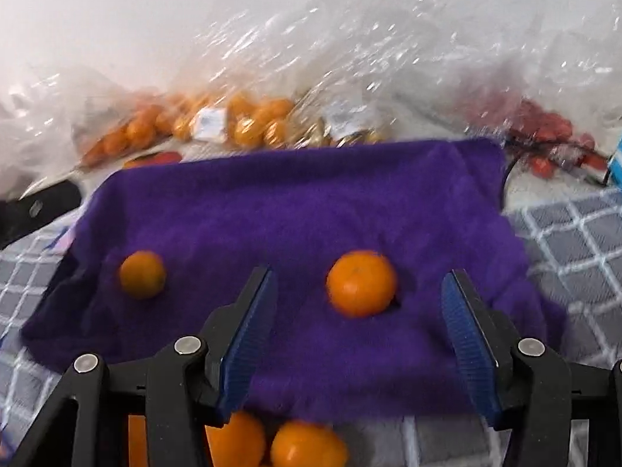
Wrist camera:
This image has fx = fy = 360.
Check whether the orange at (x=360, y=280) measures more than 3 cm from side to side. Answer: yes
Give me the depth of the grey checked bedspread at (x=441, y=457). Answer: roughly 13.9 cm
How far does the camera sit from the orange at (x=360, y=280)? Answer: roughly 20.2 cm
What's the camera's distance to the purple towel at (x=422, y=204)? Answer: roughly 28.8 cm
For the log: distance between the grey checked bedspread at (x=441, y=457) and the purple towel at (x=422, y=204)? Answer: roughly 19.2 cm
